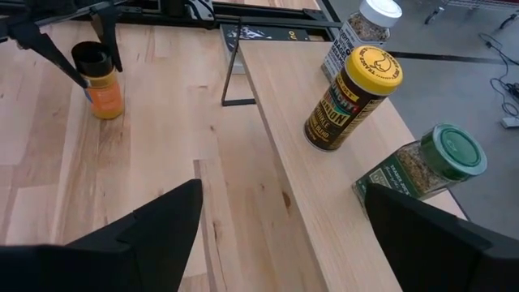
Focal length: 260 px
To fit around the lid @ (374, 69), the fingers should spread 1.8 inches.
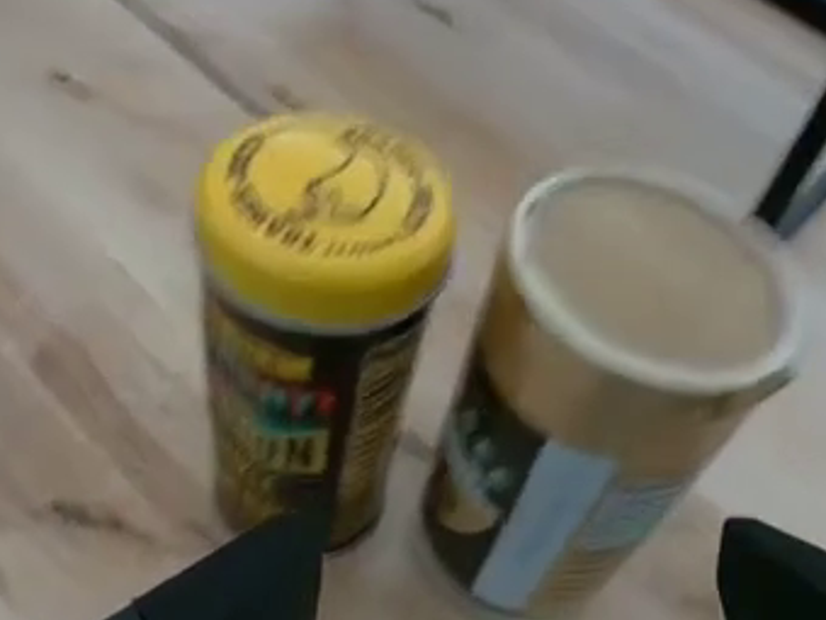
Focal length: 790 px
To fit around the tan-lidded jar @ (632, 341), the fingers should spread 2.1 inches.
